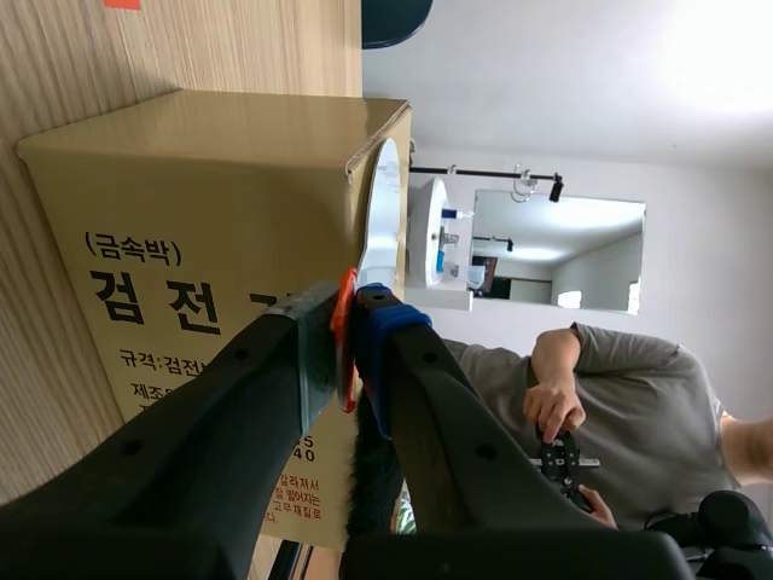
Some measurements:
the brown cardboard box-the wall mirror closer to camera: The brown cardboard box
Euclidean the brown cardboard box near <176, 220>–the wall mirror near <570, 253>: 280 centimetres
